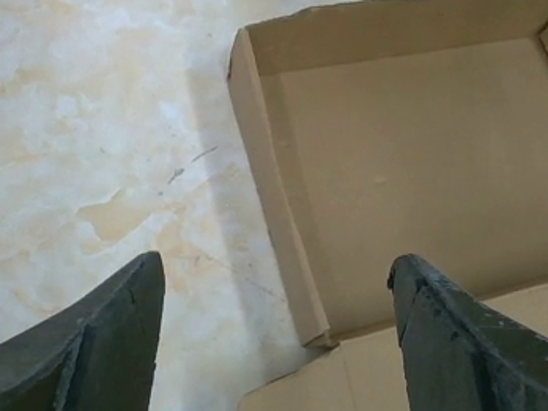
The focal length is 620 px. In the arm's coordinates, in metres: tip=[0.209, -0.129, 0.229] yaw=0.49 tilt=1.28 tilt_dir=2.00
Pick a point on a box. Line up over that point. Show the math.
Box: pixel (485, 134)
Spot straight below the gripper: (224, 376)
Offset right in the picture ~ 0.178 m
Offset up in the picture ~ 0.169 m
Picture right, in the arm's axes = (cos(yaw), sin(yaw)) = (cos(0.49), sin(0.49)) = (0.882, 0.471)
Picture up, in the arm's axes = (-sin(yaw), cos(yaw)) = (-0.471, 0.882)
Move = offset right * picture right + offset up * picture up = 0.178 * (0.882, 0.471) + 0.169 * (-0.471, 0.882) = (0.077, 0.233) m
New position = tip + move = (0.209, -0.129) + (0.077, 0.233) = (0.286, 0.104) m
Length of the move = sqrt(0.077**2 + 0.233**2) = 0.245 m
Lined up to begin with (within 0.02 m)? 0.245 >= 0.02, so no
